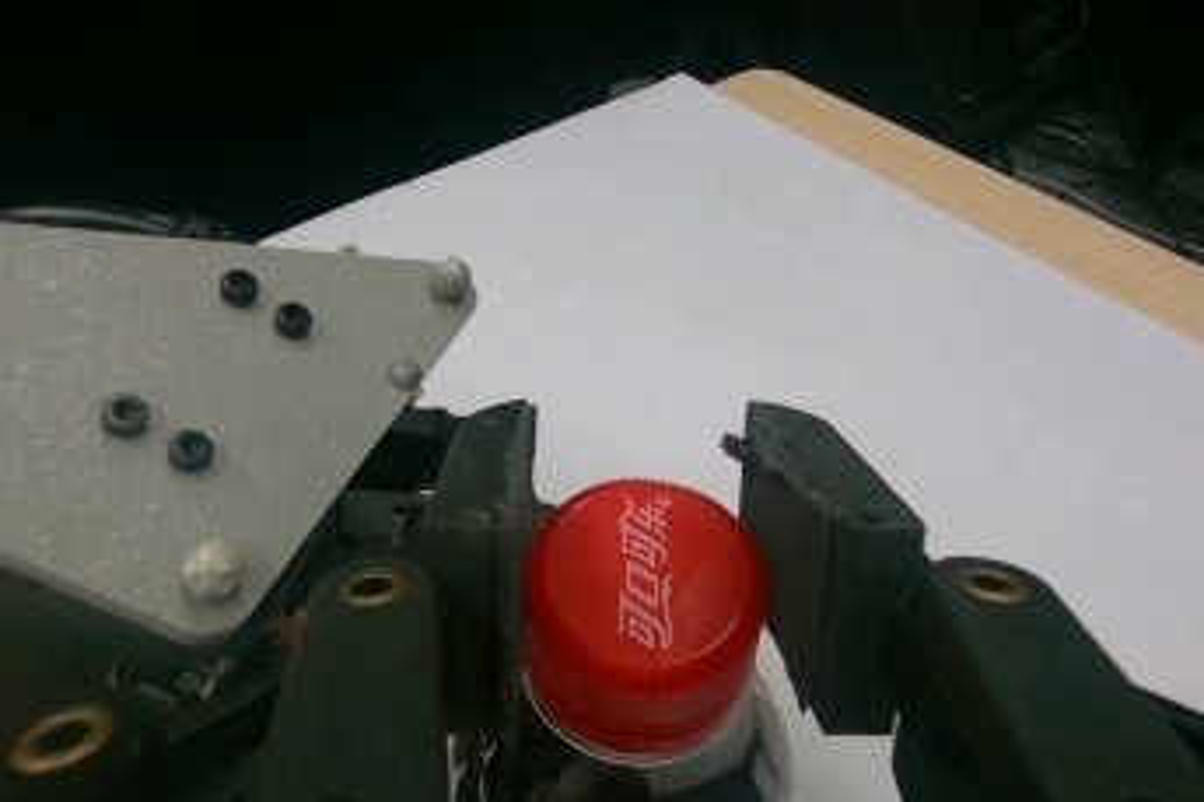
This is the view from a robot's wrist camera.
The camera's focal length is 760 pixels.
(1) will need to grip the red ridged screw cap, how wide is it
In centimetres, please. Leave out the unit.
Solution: 2.8
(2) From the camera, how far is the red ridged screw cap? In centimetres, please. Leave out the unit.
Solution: 8.5
